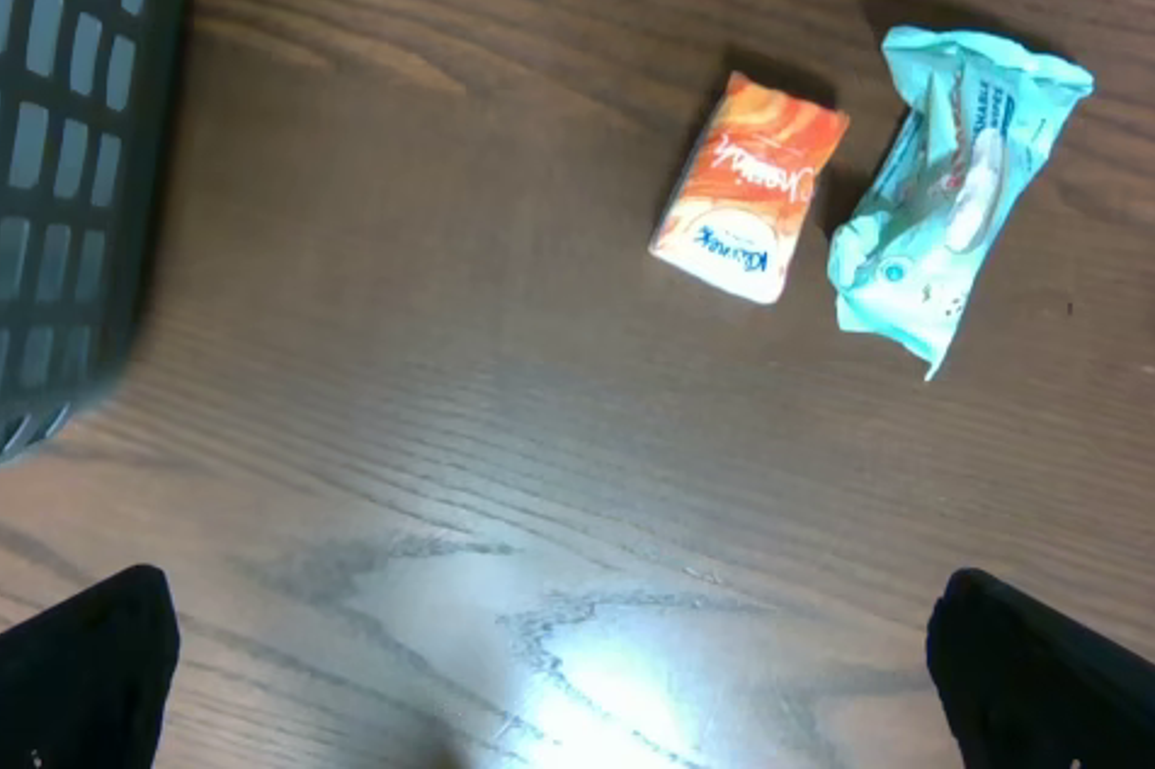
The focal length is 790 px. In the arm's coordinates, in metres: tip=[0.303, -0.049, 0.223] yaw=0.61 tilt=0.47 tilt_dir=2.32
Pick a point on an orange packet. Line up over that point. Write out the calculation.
Orange packet: at (729, 231)
Going straight down, the gripper lands at: (586, 419)
Offset right in the image ≈ 0.052 m
Offset up in the image ≈ 0.072 m
Image right, in the arm's axes = (cos(yaw), sin(yaw)) = (cos(0.61), sin(0.61)) = (0.820, 0.573)
Image up, in the arm's axes = (-sin(yaw), cos(yaw)) = (-0.573, 0.820)
Move = offset right * image right + offset up * image up = 0.052 * (0.820, 0.573) + 0.072 * (-0.573, 0.820) = (0.001, 0.089) m
Target = tip + move = (0.303, -0.049) + (0.001, 0.089) = (0.304, 0.040) m
Distance to move = sqrt(0.001^2 + 0.089^2) = 0.089 m
Lined up before the move (within 0.02 m)? 0.089 >= 0.02, so no
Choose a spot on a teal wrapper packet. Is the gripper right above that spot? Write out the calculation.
Teal wrapper packet: at (993, 93)
Going straight down, the gripper lands at: (586, 419)
Offset right in the image ≈ 0.141 m
Offset up in the image ≈ 0.120 m
Image right, in the arm's axes = (cos(yaw), sin(yaw)) = (cos(0.61), sin(0.61)) = (0.820, 0.573)
Image up, in the arm's axes = (-sin(yaw), cos(yaw)) = (-0.573, 0.820)
Move = offset right * image right + offset up * image up = 0.141 * (0.820, 0.573) + 0.120 * (-0.573, 0.820) = (0.047, 0.179) m
Target = tip + move = (0.303, -0.049) + (0.047, 0.179) = (0.350, 0.130) m
Distance to move = sqrt(0.047^2 + 0.179^2) = 0.185 m
Lined up (within 0.02 m)? 0.185 >= 0.02, so no
